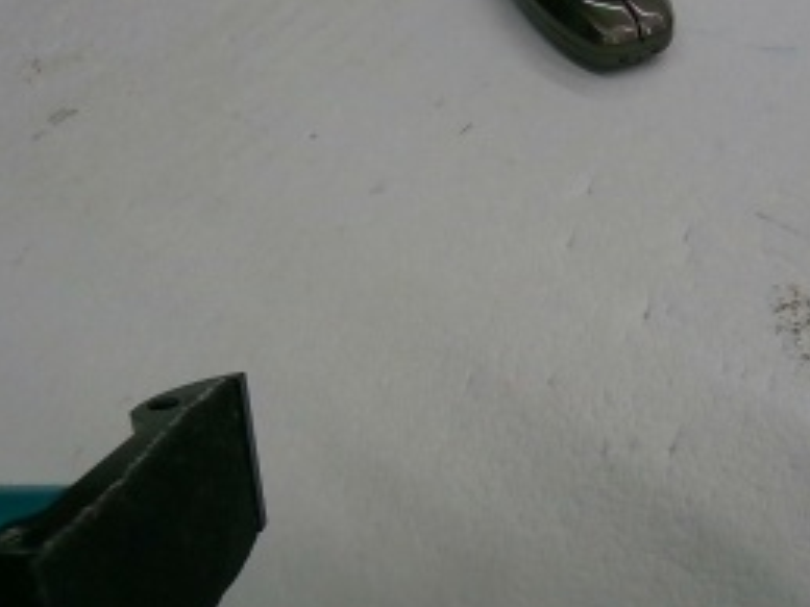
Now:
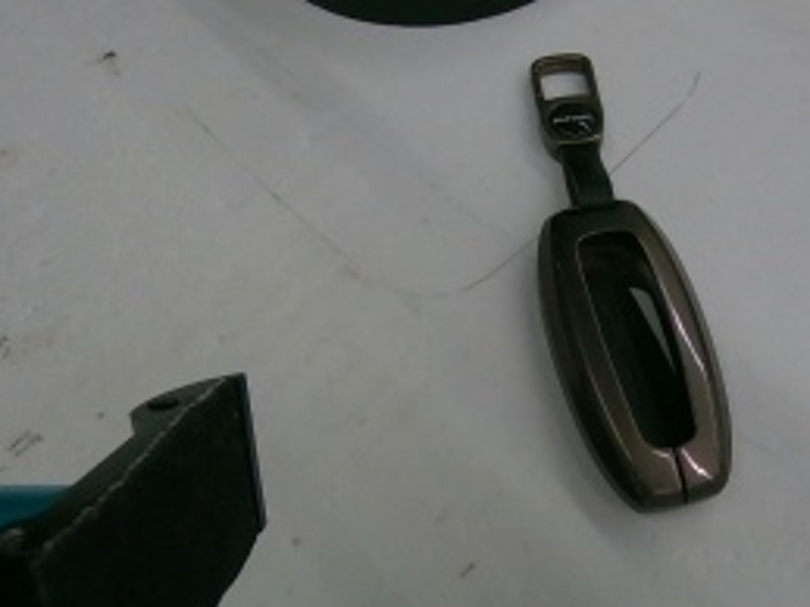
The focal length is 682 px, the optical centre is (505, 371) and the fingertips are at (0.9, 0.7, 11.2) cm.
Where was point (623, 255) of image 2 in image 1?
out of view
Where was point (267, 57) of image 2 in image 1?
out of view
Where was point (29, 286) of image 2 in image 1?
[56, 32]
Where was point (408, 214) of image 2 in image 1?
out of view
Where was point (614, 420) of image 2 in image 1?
out of view
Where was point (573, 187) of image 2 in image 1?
out of view
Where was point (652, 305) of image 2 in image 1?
out of view
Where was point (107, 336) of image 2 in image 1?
[130, 49]
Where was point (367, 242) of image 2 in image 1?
out of view
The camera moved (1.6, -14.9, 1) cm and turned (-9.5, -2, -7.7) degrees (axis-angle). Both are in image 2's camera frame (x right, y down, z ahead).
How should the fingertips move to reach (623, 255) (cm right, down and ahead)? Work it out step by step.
In image 1: out of view, so can't triangulate
Depth by eye ≈ 18.4 cm
Right of the camera = (x − centre x) × depth / focal length = (623 − 505) × 18.4 / 682 = 3.2 cm
Down from the camera = (y − centre y) × depth / focal length = (255 − 371) × 18.4 / 682 = -3.1 cm
Offset = (right, down, depth) − fingertips = (3.2, -3.1, 18.4) − (0.9, 0.7, 11.2) = (2.3, -3.8, 7.2) cm
Would closing now pinch that exact spot? no
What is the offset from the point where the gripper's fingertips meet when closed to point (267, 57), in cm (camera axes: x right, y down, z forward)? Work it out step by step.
In image 1: out of view, so can't triangulate
Depth by eye ≈ 24.1 cm
Right of the camera = (x − centre x) × depth / focal length = (267 − 505) × 24.1 / 682 = -8.4 cm
Down from the camera = (y − centre y) × depth / focal length = (57 − 371) × 24.1 / 682 = -11.1 cm
Offset = (right, down, depth) − fingertips = (-8.4, -11.1, 24.1) − (0.9, 0.7, 11.2) = (-9.3, -11.8, 12.9) cm
Would closing now pinch that exact spot? no
